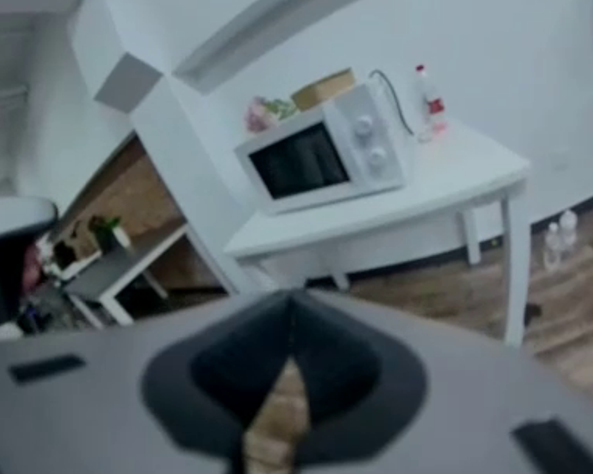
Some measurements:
The surface at column 378, row 17 and the surface at column 198, row 95 sit about 911 millimeters from each other.
The surface at column 333, row 139 and the surface at column 117, row 278 sit about 1343 millimeters from each other.
The surface at column 157, row 264 and the surface at column 139, row 250 sit about 812 millimeters from each other.
